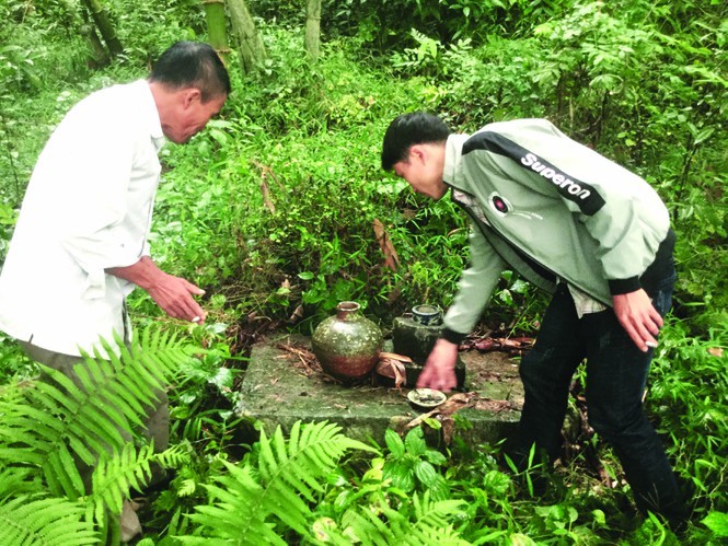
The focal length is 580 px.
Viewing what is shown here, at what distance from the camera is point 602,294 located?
2.28m

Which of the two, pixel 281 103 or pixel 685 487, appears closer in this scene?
pixel 685 487

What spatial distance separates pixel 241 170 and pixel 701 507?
3.71 m

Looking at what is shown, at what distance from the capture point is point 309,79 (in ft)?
20.2

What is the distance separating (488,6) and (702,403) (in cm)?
538

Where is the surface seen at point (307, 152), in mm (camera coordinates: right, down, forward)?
(-478, -1012, 4859)

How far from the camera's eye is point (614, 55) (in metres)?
3.44

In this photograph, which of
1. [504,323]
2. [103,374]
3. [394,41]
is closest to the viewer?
[103,374]

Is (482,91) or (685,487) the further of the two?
(482,91)

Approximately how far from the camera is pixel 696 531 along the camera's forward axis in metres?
2.52

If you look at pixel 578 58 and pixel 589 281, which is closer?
pixel 589 281

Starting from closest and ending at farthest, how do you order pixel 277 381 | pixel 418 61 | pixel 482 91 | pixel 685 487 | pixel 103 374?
1. pixel 103 374
2. pixel 685 487
3. pixel 277 381
4. pixel 482 91
5. pixel 418 61

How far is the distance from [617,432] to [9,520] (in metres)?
2.16

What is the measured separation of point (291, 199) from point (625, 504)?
2815mm

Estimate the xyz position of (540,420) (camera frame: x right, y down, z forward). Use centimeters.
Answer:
(86, 72, 283)

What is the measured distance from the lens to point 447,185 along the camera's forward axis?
100 inches

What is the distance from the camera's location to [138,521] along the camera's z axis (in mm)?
2545

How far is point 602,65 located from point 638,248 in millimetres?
1791

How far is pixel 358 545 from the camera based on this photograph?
2.38 m

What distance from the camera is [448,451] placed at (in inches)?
120

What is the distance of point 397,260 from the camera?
4.18 m

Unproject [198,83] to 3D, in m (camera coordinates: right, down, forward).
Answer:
(-0.67, -0.76, 2.33)

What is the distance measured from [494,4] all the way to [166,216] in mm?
4628
